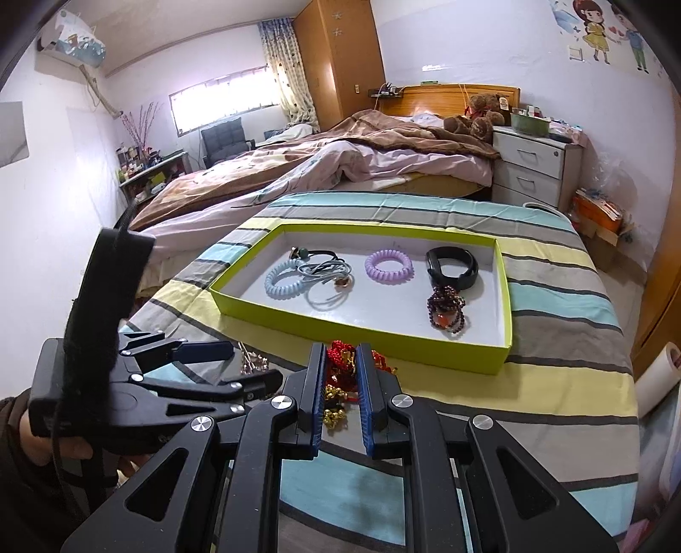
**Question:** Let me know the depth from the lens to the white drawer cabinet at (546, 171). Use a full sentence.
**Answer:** The white drawer cabinet at (546, 171) has a depth from the camera of 0.805 meters.

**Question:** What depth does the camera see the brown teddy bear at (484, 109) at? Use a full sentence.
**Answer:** In this image, the depth of the brown teddy bear at (484, 109) is roughly 1.058 meters.

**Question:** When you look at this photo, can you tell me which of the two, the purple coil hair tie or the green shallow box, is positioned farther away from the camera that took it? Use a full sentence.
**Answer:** Depth comparison of the purple coil hair tie and the green shallow box: the farther is the purple coil hair tie.

